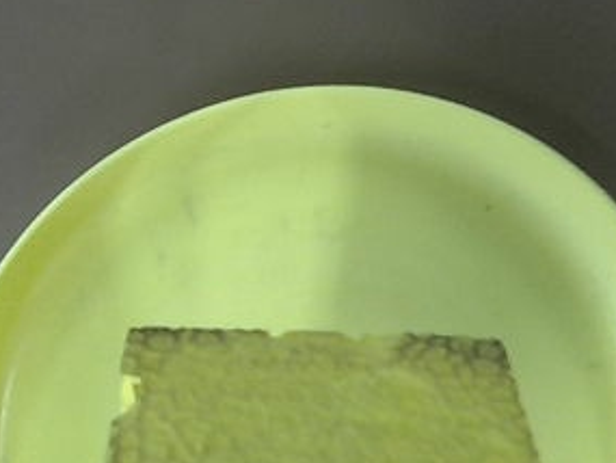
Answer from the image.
The depth of the plate at 249,206 is 24.3 cm.
Along the camera's viewing axis, the spot at 519,68 is 25.0 cm out.
Measured from the camera, the spot at 50,11 is 23.7 cm away.
